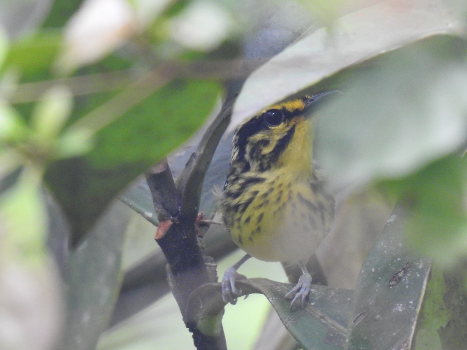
Input: Of the green leaf at (128, 149) and the dark branch at (201, 162), which one is farther from the camera?
1: the dark branch 2: the green leaf
Output: 1
Input: How wide must the gripper open to fit around the dark branch at (201, 162)?
1: 1 cm 2: 2 cm
Output: 1
